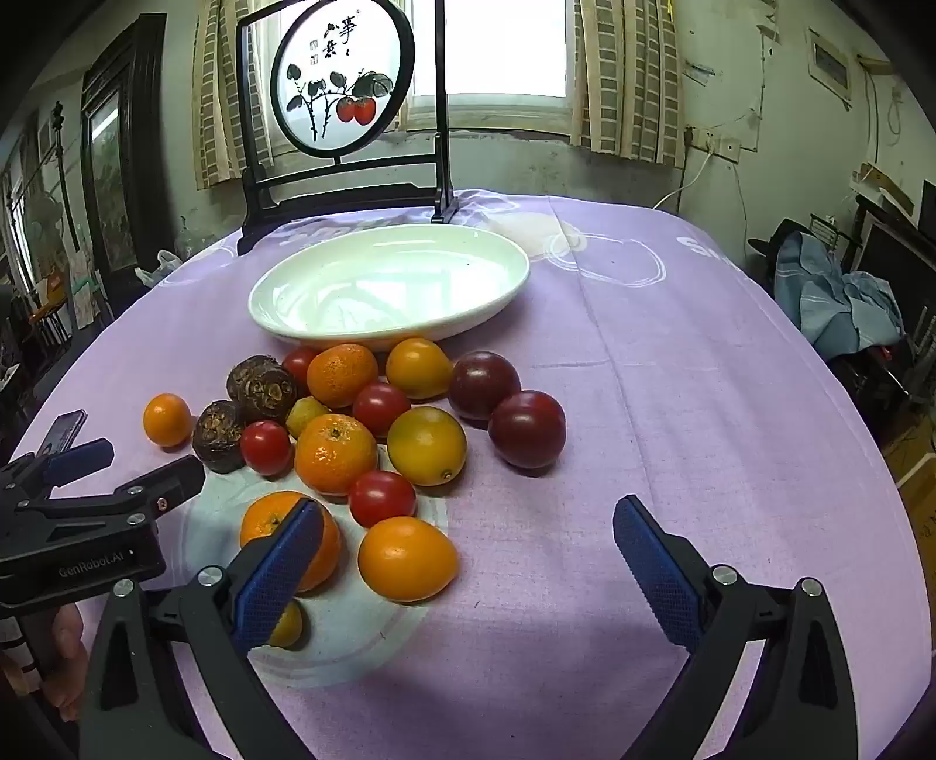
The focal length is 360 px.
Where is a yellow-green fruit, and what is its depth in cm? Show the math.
Position in the image: (427, 444)
Opposite edges: (426, 406), (426, 486)
Apparent span = 486 - 406 = 80 px
True span ≈ 3.7 cm
Depth = focal length * true span / apparent span = 360 * 3.7 / 80 = 16.6 cm
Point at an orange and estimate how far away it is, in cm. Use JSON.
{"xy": [336, 449], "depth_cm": 16.0}
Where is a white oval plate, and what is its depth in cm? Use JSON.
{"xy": [381, 286], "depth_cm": 33.2}
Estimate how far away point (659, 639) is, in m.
0.112
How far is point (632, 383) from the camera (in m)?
0.231
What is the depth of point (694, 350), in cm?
25.4
